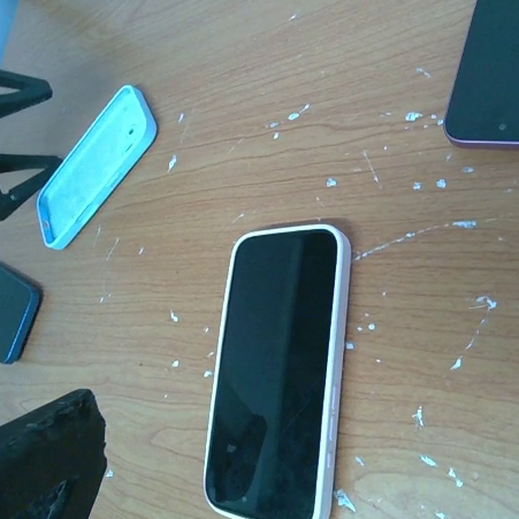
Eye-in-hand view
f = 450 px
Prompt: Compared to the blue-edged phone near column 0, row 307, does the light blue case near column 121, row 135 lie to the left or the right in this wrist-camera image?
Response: right

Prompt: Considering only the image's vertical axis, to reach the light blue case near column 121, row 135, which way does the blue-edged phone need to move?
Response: up

